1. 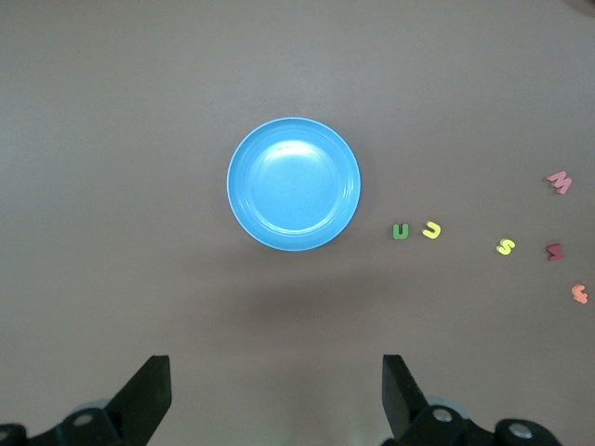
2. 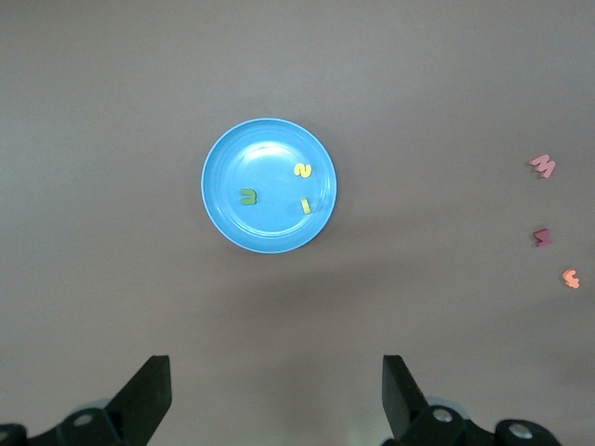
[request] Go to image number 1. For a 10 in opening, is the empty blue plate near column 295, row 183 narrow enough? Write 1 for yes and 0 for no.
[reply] 1
